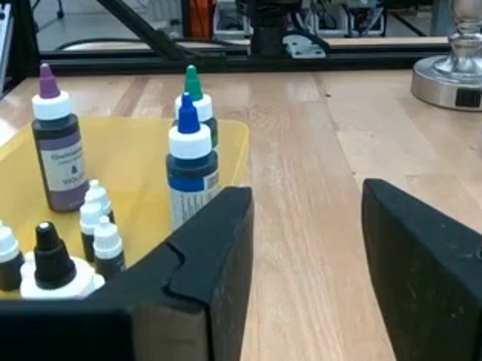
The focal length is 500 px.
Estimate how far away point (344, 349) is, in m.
0.278
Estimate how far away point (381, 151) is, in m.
0.503
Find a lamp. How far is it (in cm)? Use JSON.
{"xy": [464, 82], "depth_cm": 59.1}
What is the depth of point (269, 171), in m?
0.466
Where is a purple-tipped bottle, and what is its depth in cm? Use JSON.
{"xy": [54, 125], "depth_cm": 37.3}
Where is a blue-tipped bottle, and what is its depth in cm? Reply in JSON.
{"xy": [191, 162], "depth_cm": 27.9}
